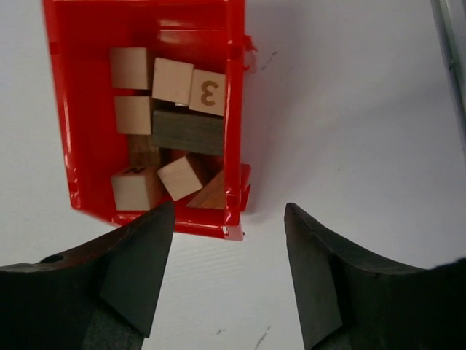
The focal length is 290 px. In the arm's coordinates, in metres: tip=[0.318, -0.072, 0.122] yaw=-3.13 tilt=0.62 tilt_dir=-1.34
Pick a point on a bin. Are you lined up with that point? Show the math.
Bin: at (234, 109)
Going straight down, the gripper lands at: (237, 191)
Gap right in the image ~ -0.001 m
Gap up in the image ~ 0.050 m
Image right, in the arm's axes = (cos(yaw), sin(yaw)) = (cos(-3.13), sin(-3.13)) = (-1.000, -0.012)
Image up, in the arm's axes = (-sin(yaw), cos(yaw)) = (0.012, -1.000)
Move = gap right * image right + gap up * image up = -0.001 * (-1.000, -0.012) + 0.050 * (0.012, -1.000) = (0.002, -0.050) m
New position = tip + move = (0.318, -0.072) + (0.002, -0.050) = (0.320, -0.122) m
Length of the move = sqrt(0.002**2 + (-0.050)**2) = 0.050 m
Lined up (within 0.02 m)? 0.050 >= 0.02, so no
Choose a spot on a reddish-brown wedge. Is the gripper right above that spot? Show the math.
Reddish-brown wedge: at (212, 195)
Going straight down, the gripper lands at: (237, 191)
Gap right in the image ~ -0.030 m
Gap up in the image ~ -0.023 m
Image right, in the arm's axes = (cos(yaw), sin(yaw)) = (cos(-3.13), sin(-3.13)) = (-1.000, -0.012)
Image up, in the arm's axes = (-sin(yaw), cos(yaw)) = (0.012, -1.000)
Move = gap right * image right + gap up * image up = -0.030 * (-1.000, -0.012) + (-0.023) * (0.012, -1.000) = (0.030, 0.023) m
New position = tip + move = (0.318, -0.072) + (0.030, 0.023) = (0.348, -0.049) m
Length of the move = sqrt(0.030**2 + 0.023**2) = 0.038 m
Lined up (within 0.02 m)? 0.038 >= 0.02, so no
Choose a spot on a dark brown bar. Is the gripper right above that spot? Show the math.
Dark brown bar: at (188, 132)
Going straight down, the gripper lands at: (237, 191)
Gap right in the image ~ -0.048 m
Gap up in the image ~ 0.031 m
Image right, in the arm's axes = (cos(yaw), sin(yaw)) = (cos(-3.13), sin(-3.13)) = (-1.000, -0.012)
Image up, in the arm's axes = (-sin(yaw), cos(yaw)) = (0.012, -1.000)
Move = gap right * image right + gap up * image up = -0.048 * (-1.000, -0.012) + 0.031 * (0.012, -1.000) = (0.048, -0.030) m
New position = tip + move = (0.318, -0.072) + (0.048, -0.030) = (0.366, -0.102) m
Length of the move = sqrt(0.048**2 + (-0.030)**2) = 0.057 m
Lined up (within 0.02 m)? 0.057 >= 0.02, so no
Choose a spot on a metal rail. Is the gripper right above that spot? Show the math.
Metal rail: at (450, 44)
Going straight down, the gripper lands at: (237, 191)
Gap right in the image ~ 0.145 m
Gap up in the image ~ 0.093 m
Image right, in the arm's axes = (cos(yaw), sin(yaw)) = (cos(-3.13), sin(-3.13)) = (-1.000, -0.012)
Image up, in the arm's axes = (-sin(yaw), cos(yaw)) = (0.012, -1.000)
Move = gap right * image right + gap up * image up = 0.145 * (-1.000, -0.012) + 0.093 * (0.012, -1.000) = (-0.144, -0.095) m
New position = tip + move = (0.318, -0.072) + (-0.144, -0.095) = (0.174, -0.167) m
Length of the move = sqrt((-0.144)**2 + (-0.095)**2) = 0.173 m
Lined up (within 0.02 m)? 0.173 >= 0.02, so no
